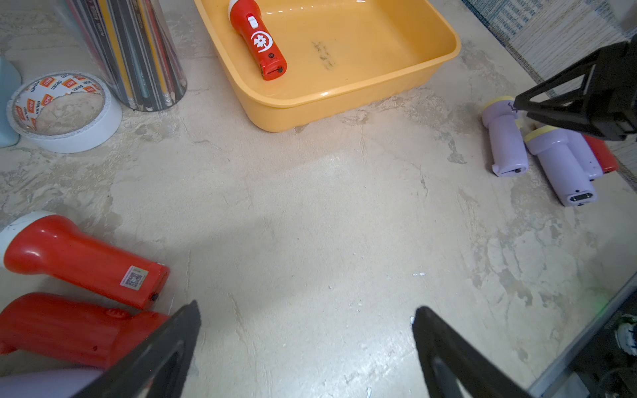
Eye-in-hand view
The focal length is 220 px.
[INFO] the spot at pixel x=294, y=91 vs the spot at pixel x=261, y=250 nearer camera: the spot at pixel x=261, y=250
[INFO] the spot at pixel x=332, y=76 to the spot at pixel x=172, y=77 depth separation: 8.1 centimetres
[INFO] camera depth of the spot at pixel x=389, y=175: 30.9 centimetres
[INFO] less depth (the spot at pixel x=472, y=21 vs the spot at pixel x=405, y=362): the spot at pixel x=405, y=362
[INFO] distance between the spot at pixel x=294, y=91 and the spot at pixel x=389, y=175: 17.8 centimetres
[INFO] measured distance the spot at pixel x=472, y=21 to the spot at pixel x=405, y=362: 66.1 centimetres
